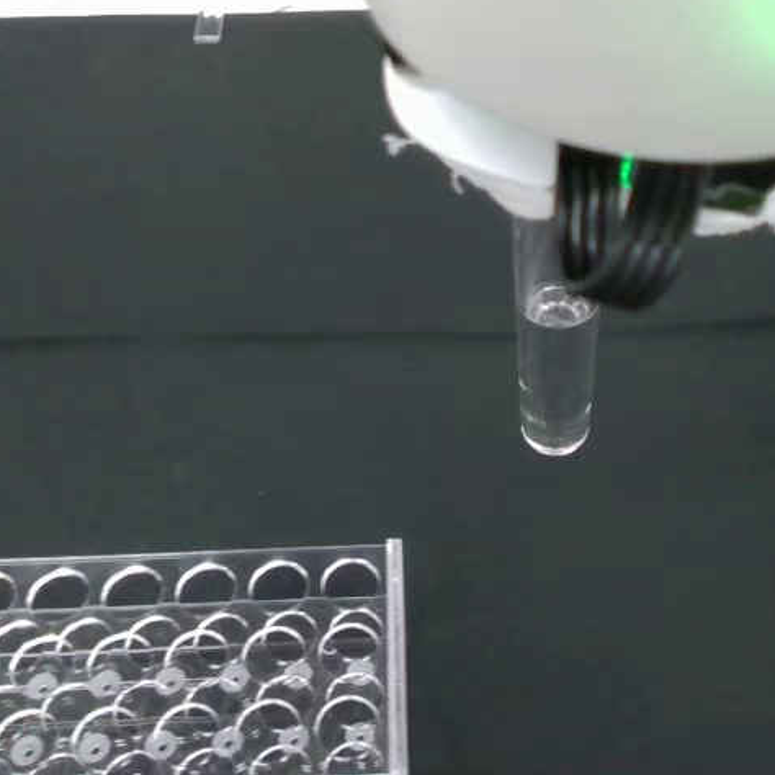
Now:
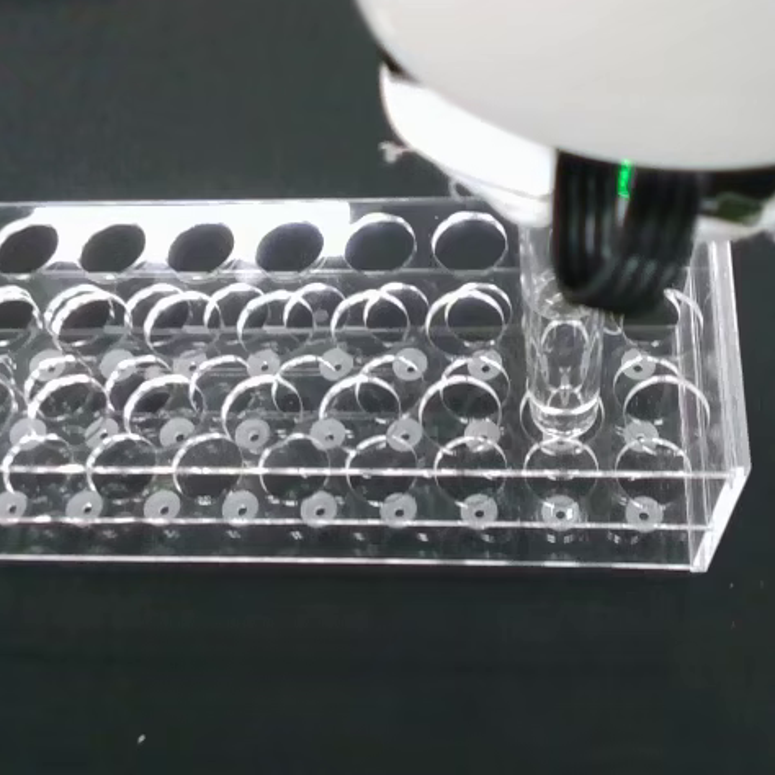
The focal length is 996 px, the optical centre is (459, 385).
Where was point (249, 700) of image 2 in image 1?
out of view
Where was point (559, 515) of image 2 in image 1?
out of view
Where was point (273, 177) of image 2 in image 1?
[65, 518]
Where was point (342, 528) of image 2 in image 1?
out of view
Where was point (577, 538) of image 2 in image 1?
out of view
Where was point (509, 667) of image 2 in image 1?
out of view
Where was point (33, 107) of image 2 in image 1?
out of view
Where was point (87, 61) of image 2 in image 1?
out of view
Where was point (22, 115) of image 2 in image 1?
out of view
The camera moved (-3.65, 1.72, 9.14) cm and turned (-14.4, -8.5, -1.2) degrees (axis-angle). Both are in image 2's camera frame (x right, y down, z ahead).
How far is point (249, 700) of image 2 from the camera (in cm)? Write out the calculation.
Match in image 1: out of view, so can't triangulate
Depth ≈ 27.4 cm
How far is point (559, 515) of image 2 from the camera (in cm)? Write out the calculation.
Match in image 1: out of view, so can't triangulate
Depth ≈ 28.8 cm
